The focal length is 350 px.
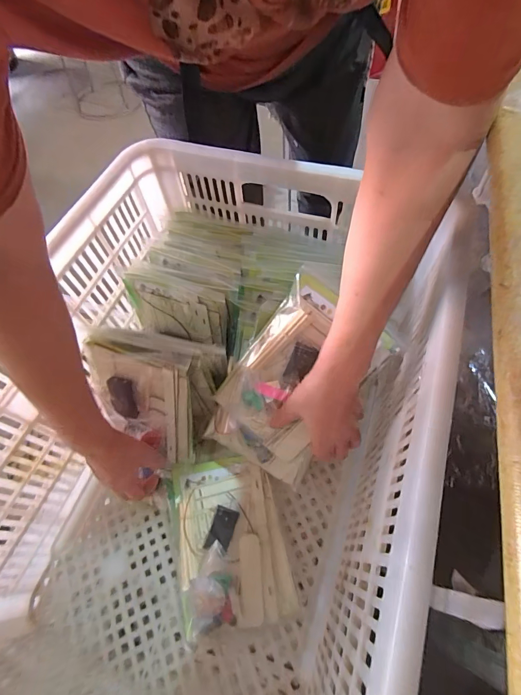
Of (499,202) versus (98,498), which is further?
(98,498)

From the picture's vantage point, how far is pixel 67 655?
0.444 metres

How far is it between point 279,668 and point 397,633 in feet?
1.062

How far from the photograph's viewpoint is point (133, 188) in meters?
0.463

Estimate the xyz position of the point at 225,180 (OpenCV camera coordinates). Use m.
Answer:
(-0.046, -0.215, 0.458)

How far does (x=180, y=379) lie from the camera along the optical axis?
41.6 centimetres

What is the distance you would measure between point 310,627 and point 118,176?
605 millimetres

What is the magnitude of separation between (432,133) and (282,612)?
53.9 centimetres

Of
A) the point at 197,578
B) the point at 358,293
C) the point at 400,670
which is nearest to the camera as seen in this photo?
the point at 400,670

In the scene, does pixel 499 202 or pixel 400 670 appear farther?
pixel 499 202

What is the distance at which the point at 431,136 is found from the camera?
258mm

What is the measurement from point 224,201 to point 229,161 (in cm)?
6.7

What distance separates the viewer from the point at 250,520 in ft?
1.599

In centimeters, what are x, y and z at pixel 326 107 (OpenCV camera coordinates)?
(10.3, -37.4, 55.1)

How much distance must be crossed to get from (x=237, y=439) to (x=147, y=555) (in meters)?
0.209

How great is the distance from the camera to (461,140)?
25.9 cm

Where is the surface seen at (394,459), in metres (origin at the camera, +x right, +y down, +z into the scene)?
(0.117, 0.098, 0.310)

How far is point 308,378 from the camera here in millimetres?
387

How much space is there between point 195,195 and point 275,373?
0.894 ft

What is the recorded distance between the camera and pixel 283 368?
0.456m

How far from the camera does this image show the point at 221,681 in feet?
1.395

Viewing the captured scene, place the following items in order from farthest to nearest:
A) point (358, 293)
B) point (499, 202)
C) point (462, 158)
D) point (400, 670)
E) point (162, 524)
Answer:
point (162, 524)
point (358, 293)
point (462, 158)
point (499, 202)
point (400, 670)

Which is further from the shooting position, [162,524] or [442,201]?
[162,524]
